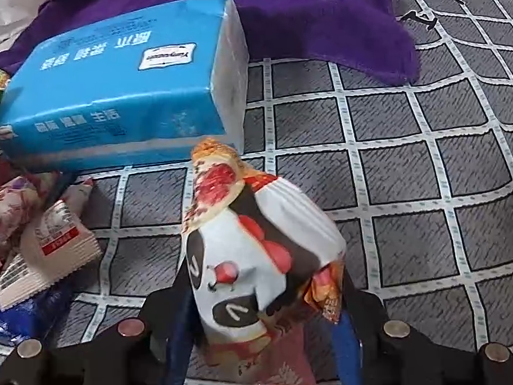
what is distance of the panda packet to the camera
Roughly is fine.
86 mm
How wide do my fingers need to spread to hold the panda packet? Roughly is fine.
42 mm
